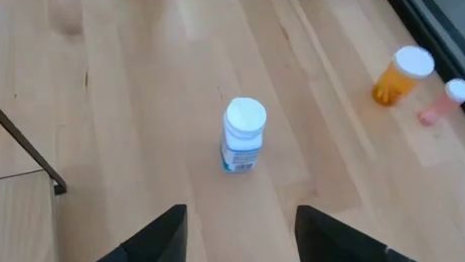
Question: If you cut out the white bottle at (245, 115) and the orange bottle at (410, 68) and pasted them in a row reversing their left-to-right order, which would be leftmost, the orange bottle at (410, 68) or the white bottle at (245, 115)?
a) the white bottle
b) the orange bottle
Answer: b

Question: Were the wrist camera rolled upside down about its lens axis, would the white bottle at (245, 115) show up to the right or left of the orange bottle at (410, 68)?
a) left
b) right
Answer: b

